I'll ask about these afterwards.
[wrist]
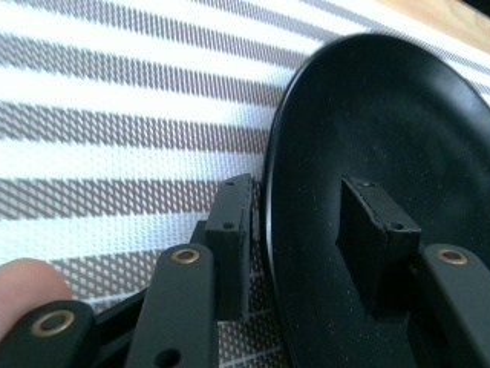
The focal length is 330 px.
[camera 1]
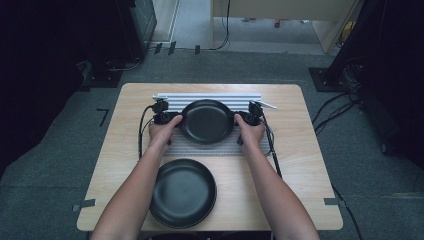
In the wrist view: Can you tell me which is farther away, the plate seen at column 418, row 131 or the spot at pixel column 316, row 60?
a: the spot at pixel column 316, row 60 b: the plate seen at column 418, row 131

b: the plate seen at column 418, row 131

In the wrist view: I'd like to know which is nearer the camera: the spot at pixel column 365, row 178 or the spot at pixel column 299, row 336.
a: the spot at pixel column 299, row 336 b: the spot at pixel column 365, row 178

a: the spot at pixel column 299, row 336

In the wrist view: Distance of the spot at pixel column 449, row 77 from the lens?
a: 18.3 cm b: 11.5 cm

a: 18.3 cm

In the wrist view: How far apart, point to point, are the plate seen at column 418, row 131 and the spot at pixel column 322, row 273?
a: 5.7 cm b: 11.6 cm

b: 11.6 cm

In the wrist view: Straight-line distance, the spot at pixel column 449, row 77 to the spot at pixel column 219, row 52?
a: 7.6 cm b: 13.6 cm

b: 13.6 cm

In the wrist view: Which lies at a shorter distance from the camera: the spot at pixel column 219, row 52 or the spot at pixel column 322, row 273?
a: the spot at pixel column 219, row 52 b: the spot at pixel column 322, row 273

b: the spot at pixel column 322, row 273

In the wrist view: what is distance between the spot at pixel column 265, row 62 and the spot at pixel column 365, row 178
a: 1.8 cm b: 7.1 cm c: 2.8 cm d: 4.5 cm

b: 7.1 cm

